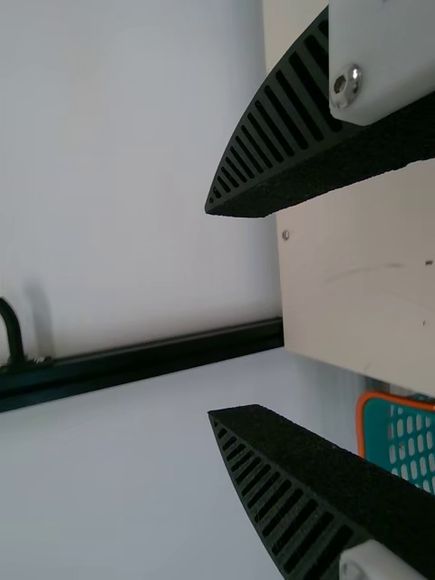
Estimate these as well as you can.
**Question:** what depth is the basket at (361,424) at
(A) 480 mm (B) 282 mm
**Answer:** (A)

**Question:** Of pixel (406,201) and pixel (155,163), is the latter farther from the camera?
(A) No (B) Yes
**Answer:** (B)

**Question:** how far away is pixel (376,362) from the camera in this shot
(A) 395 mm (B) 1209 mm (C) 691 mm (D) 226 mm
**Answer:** (A)

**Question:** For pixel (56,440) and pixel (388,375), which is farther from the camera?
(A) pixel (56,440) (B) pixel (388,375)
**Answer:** (A)

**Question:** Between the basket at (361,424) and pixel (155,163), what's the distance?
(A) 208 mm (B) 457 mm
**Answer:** (B)

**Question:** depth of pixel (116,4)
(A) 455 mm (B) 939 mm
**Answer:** (A)

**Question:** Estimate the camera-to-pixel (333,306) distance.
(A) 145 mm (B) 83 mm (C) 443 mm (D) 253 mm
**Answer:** (C)

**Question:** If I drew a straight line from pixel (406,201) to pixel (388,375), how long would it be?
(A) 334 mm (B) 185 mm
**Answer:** (B)

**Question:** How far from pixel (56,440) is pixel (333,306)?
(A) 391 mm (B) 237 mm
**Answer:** (A)

